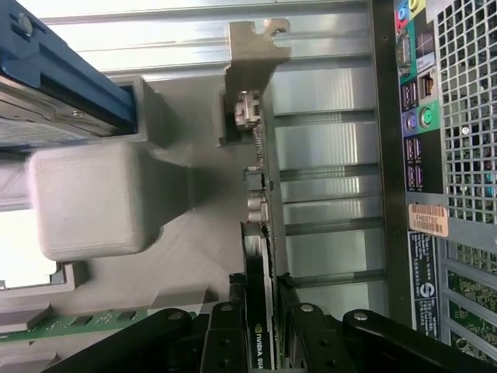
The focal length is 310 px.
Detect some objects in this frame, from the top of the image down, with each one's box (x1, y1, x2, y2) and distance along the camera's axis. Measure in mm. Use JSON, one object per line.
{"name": "gray plastic block", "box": [91, 76, 171, 148], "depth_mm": 184}
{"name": "gray plastic block", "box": [28, 141, 189, 262], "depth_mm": 77}
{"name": "gray plastic block", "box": [0, 262, 89, 300], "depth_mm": 203}
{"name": "green circuit board", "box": [447, 271, 497, 312], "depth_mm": 171}
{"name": "gray plastic block", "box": [148, 286, 218, 315], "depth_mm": 201}
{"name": "gray plastic block", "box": [0, 303, 50, 333], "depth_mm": 195}
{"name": "green circuit board", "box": [0, 308, 148, 343], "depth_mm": 197}

